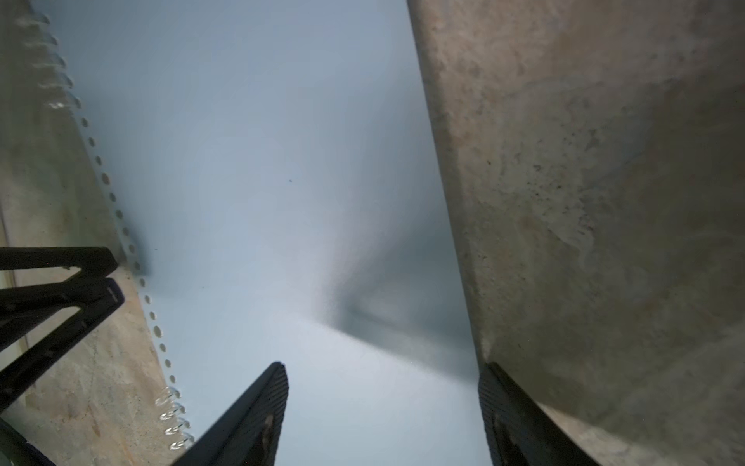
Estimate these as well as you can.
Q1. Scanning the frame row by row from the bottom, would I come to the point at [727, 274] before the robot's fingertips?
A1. no

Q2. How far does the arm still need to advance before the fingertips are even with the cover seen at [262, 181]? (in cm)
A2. 4.8 centimetres

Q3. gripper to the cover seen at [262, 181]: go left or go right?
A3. left

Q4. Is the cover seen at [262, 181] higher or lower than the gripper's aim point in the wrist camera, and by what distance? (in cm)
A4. up: 5.5 centimetres

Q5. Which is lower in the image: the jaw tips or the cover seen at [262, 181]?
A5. the jaw tips

